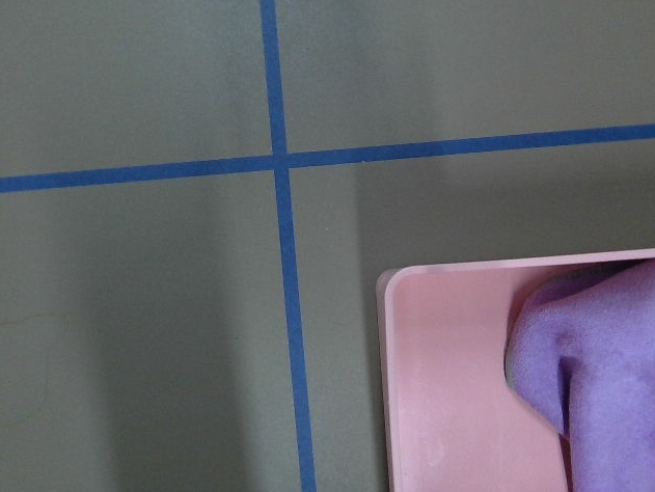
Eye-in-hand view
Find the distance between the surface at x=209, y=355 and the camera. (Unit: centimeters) Around 32.9 cm.
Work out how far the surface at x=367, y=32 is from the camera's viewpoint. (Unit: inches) The surface at x=367, y=32 sits about 12.9 in away.
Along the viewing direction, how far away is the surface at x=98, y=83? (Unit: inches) It's roughly 12.6 in from the lens.
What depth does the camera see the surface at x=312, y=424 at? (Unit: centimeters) Approximately 33.3 cm.
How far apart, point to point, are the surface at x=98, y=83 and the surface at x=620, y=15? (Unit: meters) Roughly 0.362 m in a straight line.
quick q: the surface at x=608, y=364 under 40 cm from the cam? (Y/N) Y
